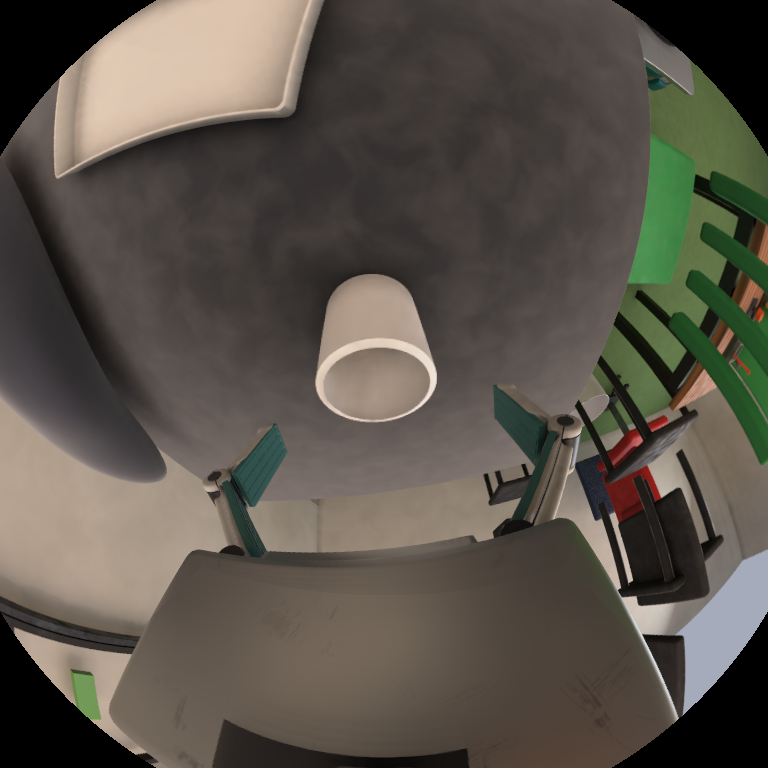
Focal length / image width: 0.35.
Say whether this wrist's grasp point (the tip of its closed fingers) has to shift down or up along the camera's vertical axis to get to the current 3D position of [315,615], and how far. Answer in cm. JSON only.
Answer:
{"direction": "down", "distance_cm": 1.7}

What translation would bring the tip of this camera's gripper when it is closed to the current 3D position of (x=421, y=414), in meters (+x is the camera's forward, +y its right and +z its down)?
(0.239, 0.057, 0.022)

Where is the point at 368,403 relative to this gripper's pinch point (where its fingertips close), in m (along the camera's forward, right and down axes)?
(0.072, -0.014, -0.007)

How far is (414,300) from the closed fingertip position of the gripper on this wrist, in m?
0.15

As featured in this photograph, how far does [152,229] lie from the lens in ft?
0.53

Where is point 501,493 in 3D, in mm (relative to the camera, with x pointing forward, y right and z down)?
(1693, 842, 784)

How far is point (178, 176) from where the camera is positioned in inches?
5.32

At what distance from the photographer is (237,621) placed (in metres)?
0.03

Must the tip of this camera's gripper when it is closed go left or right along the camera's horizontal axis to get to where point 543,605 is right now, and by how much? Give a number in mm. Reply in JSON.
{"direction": "right", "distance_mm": 25}

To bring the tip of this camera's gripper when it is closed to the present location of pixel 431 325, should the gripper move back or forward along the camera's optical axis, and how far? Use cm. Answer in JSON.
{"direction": "forward", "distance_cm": 11.8}

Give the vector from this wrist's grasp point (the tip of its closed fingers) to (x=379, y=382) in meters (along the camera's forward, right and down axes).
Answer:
(0.090, -0.005, -0.026)

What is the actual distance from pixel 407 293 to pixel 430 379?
93 millimetres

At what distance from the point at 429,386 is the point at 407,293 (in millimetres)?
95

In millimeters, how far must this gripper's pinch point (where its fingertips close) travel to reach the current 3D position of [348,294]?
113

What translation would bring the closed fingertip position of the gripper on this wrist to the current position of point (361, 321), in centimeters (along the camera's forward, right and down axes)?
(1.0, -1.6, -6.7)

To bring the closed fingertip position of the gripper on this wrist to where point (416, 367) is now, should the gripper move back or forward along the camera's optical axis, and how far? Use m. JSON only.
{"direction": "forward", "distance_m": 0.072}

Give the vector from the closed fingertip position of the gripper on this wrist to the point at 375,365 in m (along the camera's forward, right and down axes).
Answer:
(0.107, -0.009, -0.044)

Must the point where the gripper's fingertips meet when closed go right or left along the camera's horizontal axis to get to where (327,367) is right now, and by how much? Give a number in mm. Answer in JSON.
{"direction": "left", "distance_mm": 39}

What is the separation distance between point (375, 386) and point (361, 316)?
3.49 inches

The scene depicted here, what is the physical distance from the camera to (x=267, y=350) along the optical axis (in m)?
0.29
